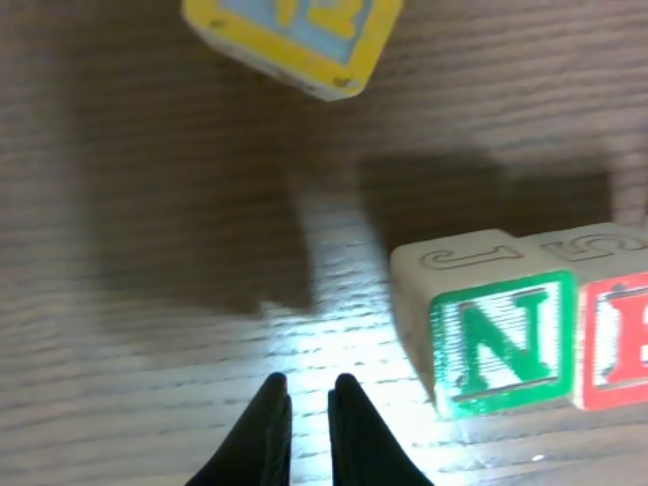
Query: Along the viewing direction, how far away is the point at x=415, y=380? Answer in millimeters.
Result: approximately 123 millimeters
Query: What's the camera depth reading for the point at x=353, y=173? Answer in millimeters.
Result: approximately 105 millimeters
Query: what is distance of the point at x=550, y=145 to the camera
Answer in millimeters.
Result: approximately 108 millimeters
